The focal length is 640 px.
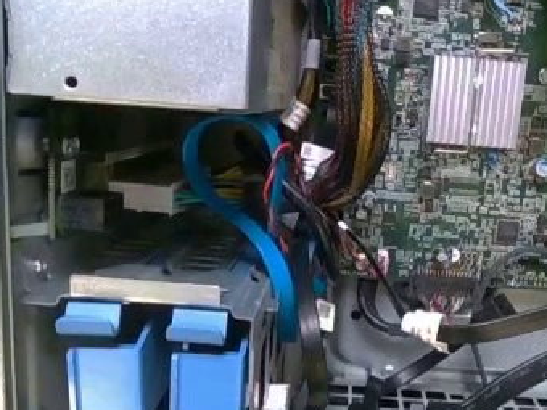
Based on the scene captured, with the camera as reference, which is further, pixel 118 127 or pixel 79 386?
pixel 118 127

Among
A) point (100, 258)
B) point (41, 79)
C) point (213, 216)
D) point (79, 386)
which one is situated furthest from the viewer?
point (213, 216)

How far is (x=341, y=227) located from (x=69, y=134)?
129 millimetres

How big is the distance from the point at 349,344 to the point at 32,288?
0.184 m

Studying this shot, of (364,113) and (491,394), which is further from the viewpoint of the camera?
(364,113)

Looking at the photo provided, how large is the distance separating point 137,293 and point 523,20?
216 millimetres

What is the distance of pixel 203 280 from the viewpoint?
0.628 ft

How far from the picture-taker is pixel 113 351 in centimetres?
19.2

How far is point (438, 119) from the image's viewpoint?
0.967 ft

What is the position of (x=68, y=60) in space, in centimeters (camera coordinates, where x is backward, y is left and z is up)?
(-17.0, 5.2, 3.7)

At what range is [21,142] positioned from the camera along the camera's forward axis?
189 mm

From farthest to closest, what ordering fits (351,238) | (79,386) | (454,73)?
(351,238), (454,73), (79,386)

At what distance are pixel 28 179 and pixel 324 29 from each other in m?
0.161

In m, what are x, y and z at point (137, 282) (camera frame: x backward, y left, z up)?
(-0.189, 0.039, -0.023)

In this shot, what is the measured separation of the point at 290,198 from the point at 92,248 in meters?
0.071

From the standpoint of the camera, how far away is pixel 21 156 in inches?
7.45

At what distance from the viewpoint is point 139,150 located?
0.243 metres

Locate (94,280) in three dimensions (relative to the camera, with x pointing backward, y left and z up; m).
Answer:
(-0.190, 0.051, -0.022)

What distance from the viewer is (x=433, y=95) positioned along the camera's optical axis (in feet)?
0.960

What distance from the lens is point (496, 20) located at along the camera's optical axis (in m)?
0.289

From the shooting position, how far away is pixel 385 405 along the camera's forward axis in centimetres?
31.7

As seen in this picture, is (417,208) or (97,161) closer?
(97,161)

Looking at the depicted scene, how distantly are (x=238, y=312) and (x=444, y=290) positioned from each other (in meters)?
0.155
